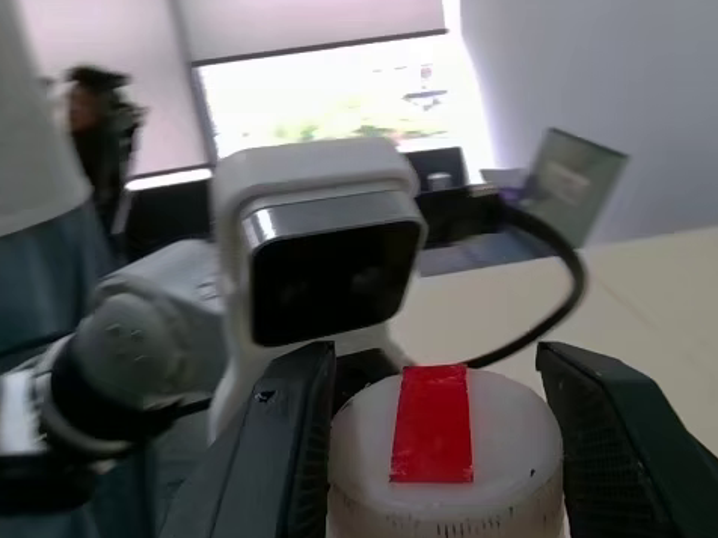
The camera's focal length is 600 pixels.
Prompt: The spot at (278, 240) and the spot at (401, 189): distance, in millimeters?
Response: Around 32 mm

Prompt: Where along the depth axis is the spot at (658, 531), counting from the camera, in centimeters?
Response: Around 5.9 cm

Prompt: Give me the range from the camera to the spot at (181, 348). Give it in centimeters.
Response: Around 22.6 cm

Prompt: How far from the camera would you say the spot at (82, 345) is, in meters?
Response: Around 0.239 m

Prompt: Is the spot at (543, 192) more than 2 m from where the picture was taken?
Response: No

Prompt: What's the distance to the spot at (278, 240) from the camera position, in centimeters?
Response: Around 11.9 cm

